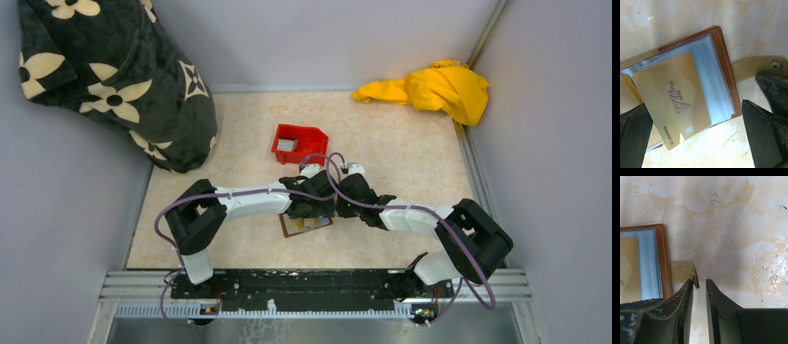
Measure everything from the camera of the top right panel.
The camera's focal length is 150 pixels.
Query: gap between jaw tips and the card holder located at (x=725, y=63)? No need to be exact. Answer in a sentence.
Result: The distance separating the card holder located at (x=725, y=63) from the fingertips is 2 inches.
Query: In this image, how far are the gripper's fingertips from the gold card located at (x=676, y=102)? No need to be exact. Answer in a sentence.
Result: The gap between the jaw tips and the gold card located at (x=676, y=102) is about 1 inch.
